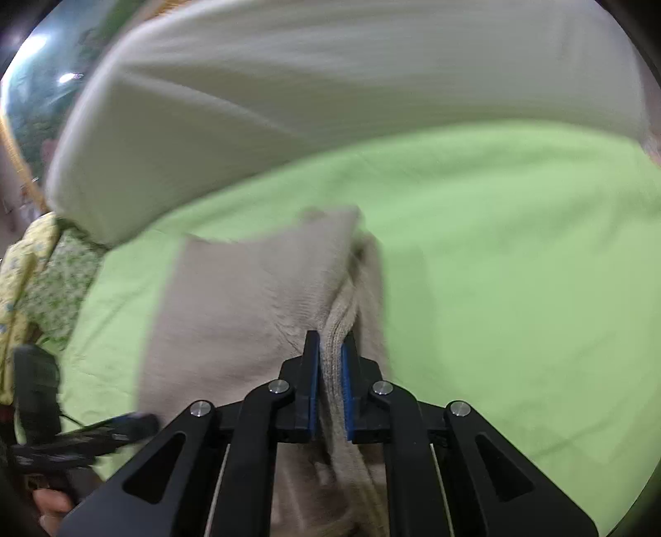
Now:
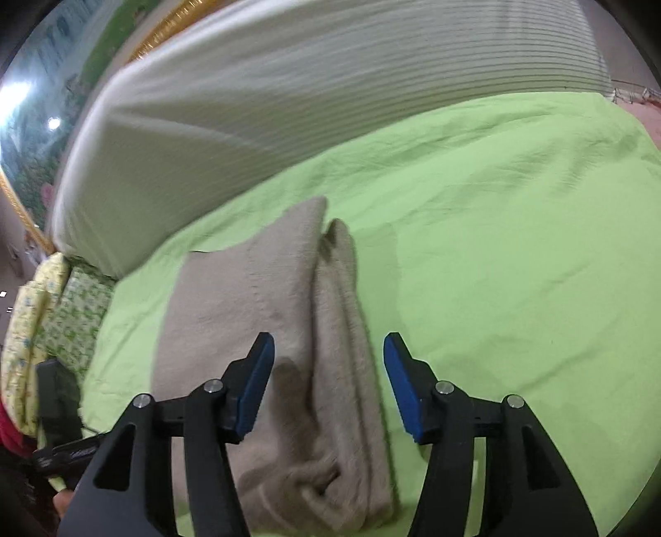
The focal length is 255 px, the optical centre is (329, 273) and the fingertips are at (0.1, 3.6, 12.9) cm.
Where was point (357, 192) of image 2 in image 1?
[388, 200]
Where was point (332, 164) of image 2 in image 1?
[362, 162]
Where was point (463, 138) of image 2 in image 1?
[507, 162]
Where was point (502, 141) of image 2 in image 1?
[546, 177]
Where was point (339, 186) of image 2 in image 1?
[368, 189]
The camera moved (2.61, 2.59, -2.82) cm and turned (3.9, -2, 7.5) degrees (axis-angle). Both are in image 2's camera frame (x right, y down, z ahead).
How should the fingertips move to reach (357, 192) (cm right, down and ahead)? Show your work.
Same point in image 1: (388, 200)
Lens distortion: small
With the camera's turn undone = (388, 200) rotated by (-3.9, 2, -7.5) degrees = (387, 210)
Disparity in x = 387 - 357 = 30 px
Pixels from centre = 387 - 329 = 58 px
Depth = (focal length · move right - pixels from centre · move ahead) / disparity = (255 · 2.61 - 58 · (-2.82)) / 30 = (665.55 - (-163.56)) / 30 = 829.11 / 30 = 27.6 cm
Right of the camera ≈ 3.2 cm
Down from the camera ≈ -9.2 cm
Offset = (right, down, depth) - fingertips = (3.2, -9.2, 27.6) - (0.1, 3.6, 12.9) = (3.1, -12.8, 14.7) cm
Is that point where the fingertips would close? no
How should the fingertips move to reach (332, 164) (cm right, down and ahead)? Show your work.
Same point in image 1: (362, 162)
Lens distortion: small
With the camera's turn undone = (362, 162) rotated by (-3.9, 2, -7.5) degrees = (357, 178)
Disparity in x = 357 - 332 = 25 px
Pixels from centre = 357 - 329 = 28 px
Depth = (focal length · move right - pixels from centre · move ahead) / disparity = (255 · 2.61 - 28 · (-2.82)) / 25 = (665.55 - (-78.96)) / 25 = 744.51 / 25 = 29.8 cm
Right of the camera ≈ 0.4 cm
Down from the camera ≈ -13.7 cm
Offset = (right, down, depth) - fingertips = (0.4, -13.7, 29.8) - (0.1, 3.6, 12.9) = (0.3, -17.3, 16.9) cm
Is that point where the fingertips would close? no
